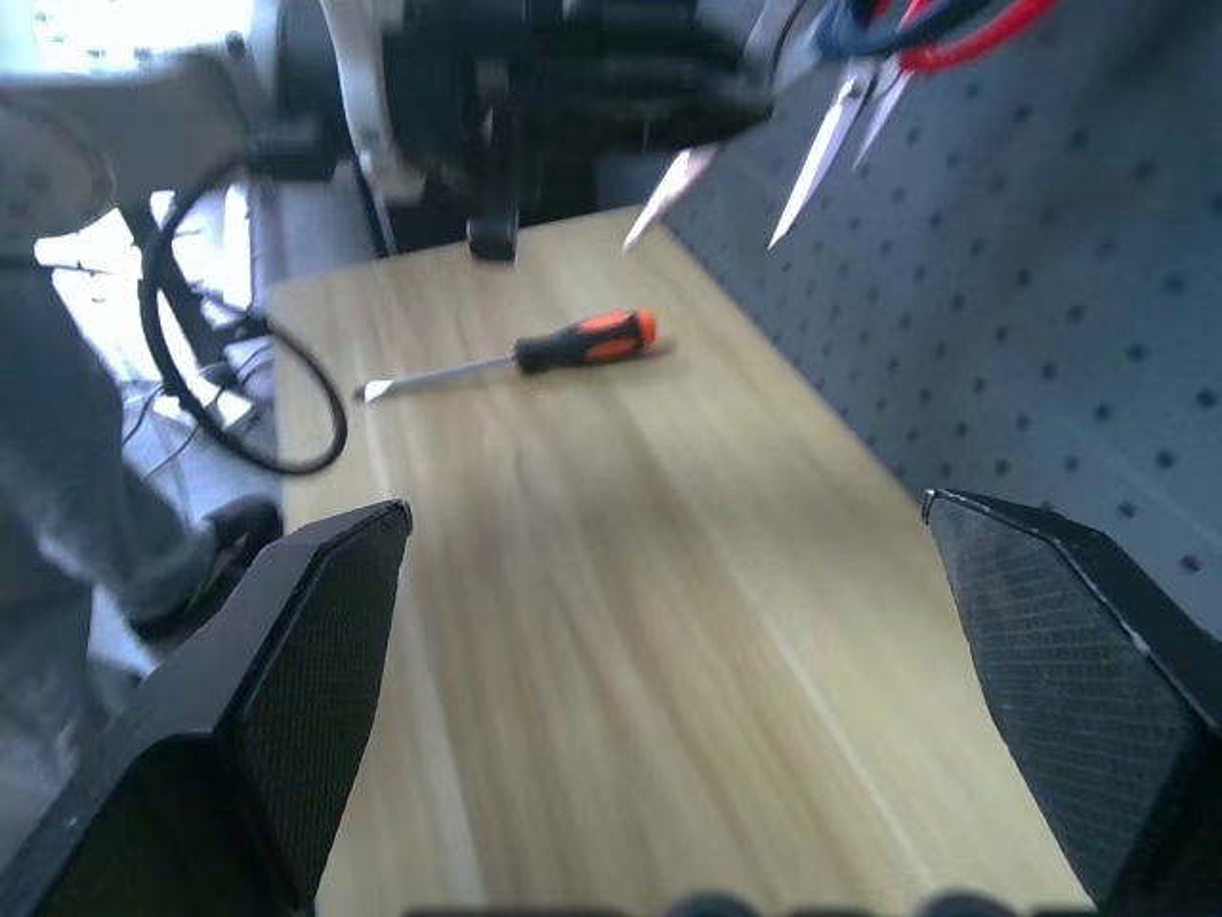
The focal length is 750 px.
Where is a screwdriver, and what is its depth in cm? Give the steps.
Position in the image: (617, 335)
Endpoints: (358, 388), (655, 328)
Apparent size = sqrt((655 - 358)**2 + (388 - 328)**2) = 303 px
Real size ~ 18.8 cm
Depth = focal length * real size / apparent size = 750 * 18.8 / 303 = 46.5 cm
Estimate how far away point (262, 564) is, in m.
0.081
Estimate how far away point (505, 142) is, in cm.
23.0
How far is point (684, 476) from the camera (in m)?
0.395
